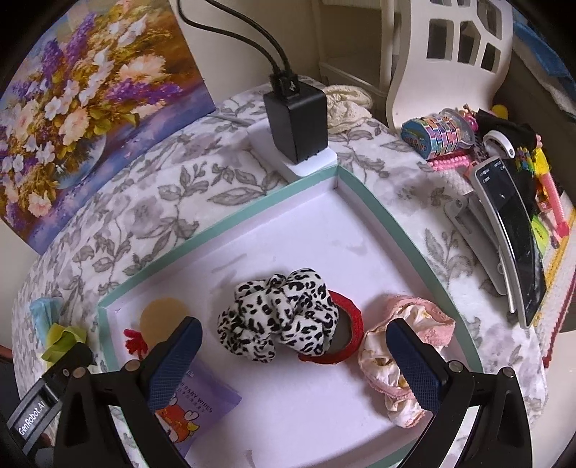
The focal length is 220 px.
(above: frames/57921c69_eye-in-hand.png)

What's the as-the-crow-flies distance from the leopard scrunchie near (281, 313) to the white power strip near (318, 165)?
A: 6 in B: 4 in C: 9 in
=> A
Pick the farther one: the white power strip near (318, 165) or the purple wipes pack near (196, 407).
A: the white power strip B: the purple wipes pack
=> A
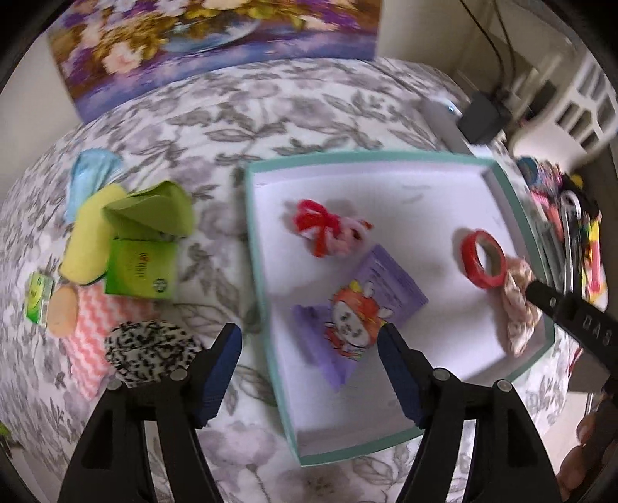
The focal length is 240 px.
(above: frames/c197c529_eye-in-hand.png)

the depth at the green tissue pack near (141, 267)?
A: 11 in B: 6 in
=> B
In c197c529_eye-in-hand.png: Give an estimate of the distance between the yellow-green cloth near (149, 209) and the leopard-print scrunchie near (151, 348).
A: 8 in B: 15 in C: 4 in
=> C
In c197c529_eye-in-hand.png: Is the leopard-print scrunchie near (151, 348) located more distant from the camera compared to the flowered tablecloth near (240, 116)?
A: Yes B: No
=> B
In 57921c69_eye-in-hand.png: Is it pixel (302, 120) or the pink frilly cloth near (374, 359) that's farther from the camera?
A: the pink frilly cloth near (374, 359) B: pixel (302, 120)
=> B
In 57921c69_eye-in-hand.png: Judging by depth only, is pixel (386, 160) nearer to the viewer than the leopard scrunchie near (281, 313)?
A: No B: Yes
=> A
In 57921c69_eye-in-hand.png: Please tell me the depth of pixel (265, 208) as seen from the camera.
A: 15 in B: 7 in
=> B
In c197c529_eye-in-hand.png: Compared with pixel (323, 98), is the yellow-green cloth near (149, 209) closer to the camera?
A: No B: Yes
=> B
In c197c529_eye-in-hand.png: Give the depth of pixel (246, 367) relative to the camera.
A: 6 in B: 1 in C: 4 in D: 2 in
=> A
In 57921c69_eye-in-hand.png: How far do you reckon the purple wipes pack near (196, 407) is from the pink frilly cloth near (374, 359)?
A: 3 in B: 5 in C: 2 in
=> B
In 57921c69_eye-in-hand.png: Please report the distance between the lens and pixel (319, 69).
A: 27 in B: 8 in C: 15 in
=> C
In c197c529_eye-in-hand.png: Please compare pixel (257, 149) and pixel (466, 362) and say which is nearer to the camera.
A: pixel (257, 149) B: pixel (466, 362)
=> B
